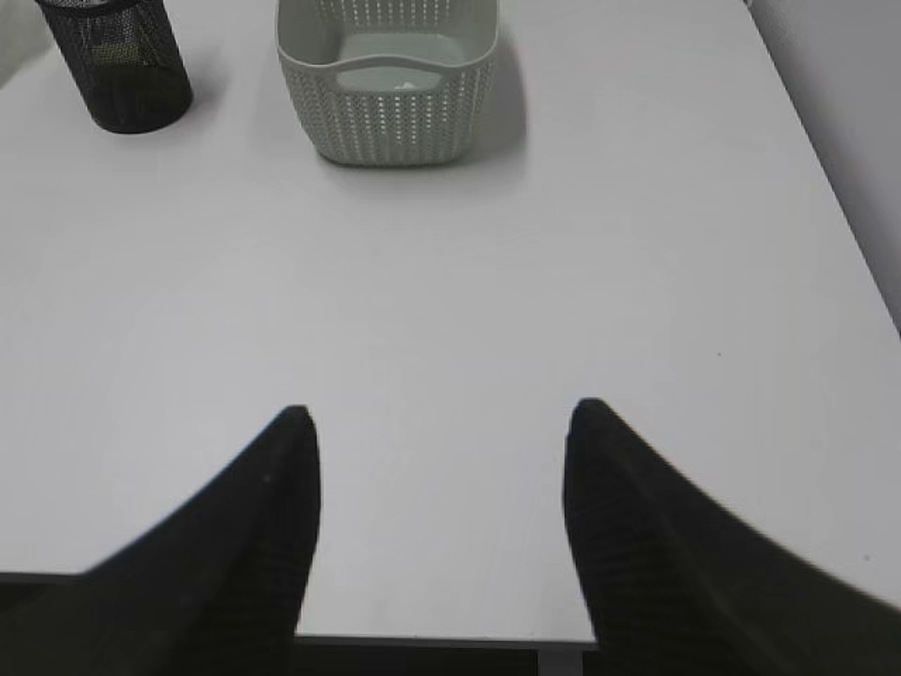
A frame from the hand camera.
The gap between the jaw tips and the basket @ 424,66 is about 36 cm.
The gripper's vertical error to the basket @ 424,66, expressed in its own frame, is 3 cm up.
